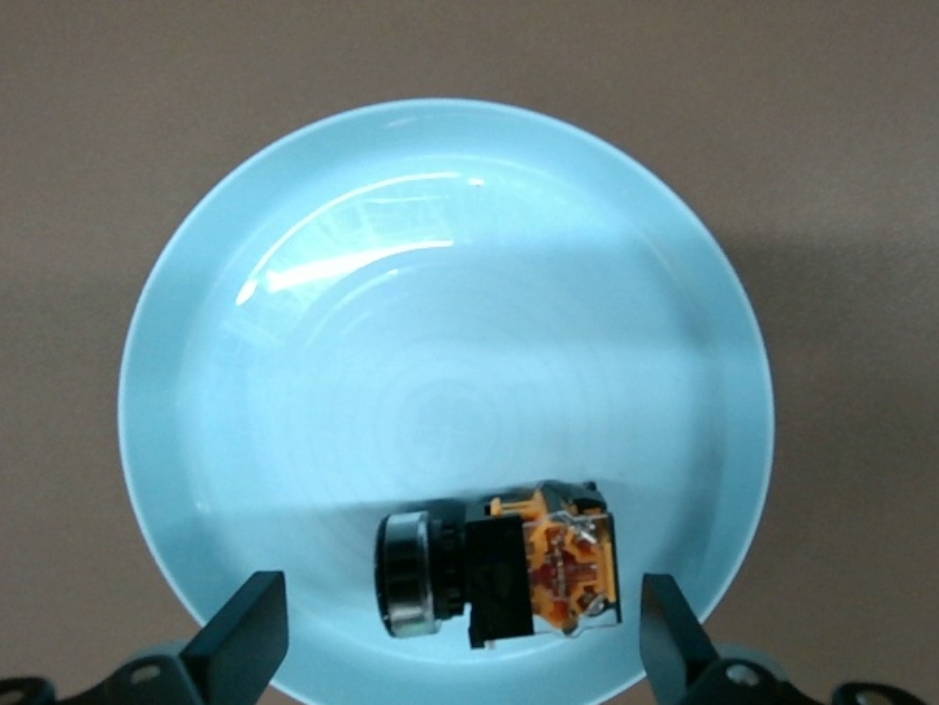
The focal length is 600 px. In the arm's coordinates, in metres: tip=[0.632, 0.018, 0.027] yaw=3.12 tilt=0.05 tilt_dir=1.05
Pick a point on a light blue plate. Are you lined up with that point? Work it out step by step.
Light blue plate: pixel (436, 298)
Going straight down, the gripper lands at: (464, 605)
Error right in the image: about -0.008 m
Error up in the image: about 0.084 m
Image right, in the arm's axes = (cos(yaw), sin(yaw)) = (cos(3.12), sin(3.12)) = (-1.000, 0.022)
Image up, in the arm's axes = (-sin(yaw), cos(yaw)) = (-0.022, -1.000)
Move = error right * image right + error up * image up = -0.008 * (-1.000, 0.022) + 0.084 * (-0.022, -1.000) = (0.006, -0.084) m
New position = tip + move = (0.632, 0.018) + (0.006, -0.084) = (0.638, -0.066) m
Length of the move = sqrt(0.006^2 + (-0.084)^2) = 0.084 m
Lined up (within 0.02 m)? 0.084 >= 0.02, so no
